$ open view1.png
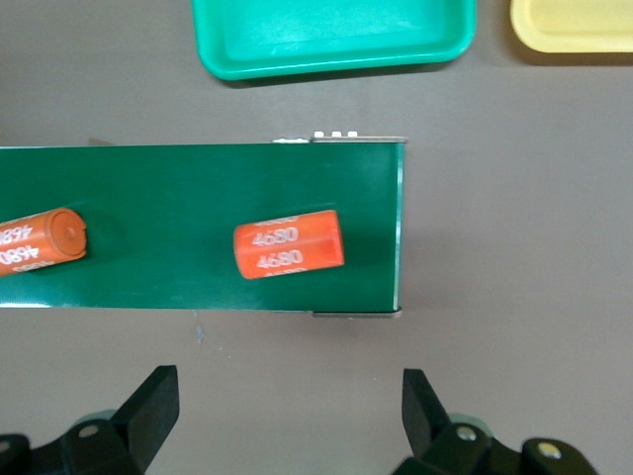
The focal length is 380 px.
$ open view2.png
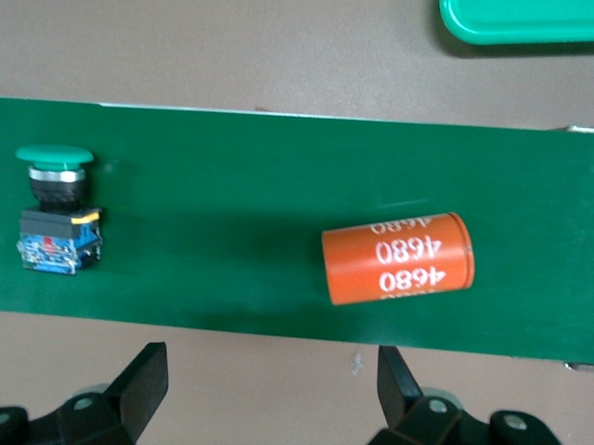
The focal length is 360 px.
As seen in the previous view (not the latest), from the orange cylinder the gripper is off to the right.
